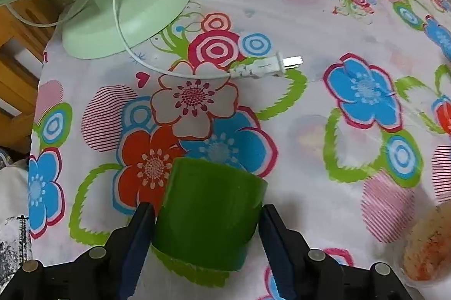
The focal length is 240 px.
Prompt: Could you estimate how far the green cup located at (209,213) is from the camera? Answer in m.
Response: 0.099m

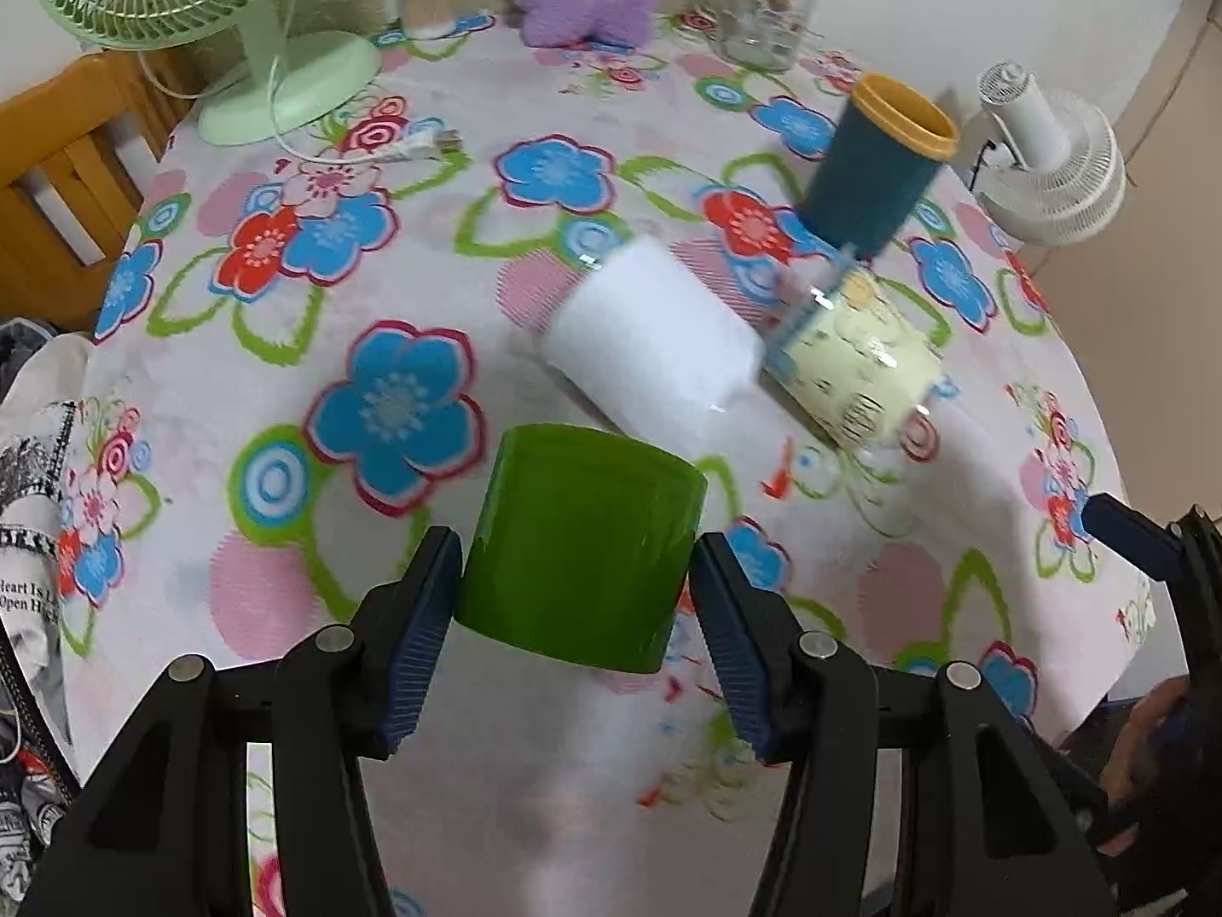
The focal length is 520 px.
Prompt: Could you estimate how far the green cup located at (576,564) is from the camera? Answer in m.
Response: 0.099m

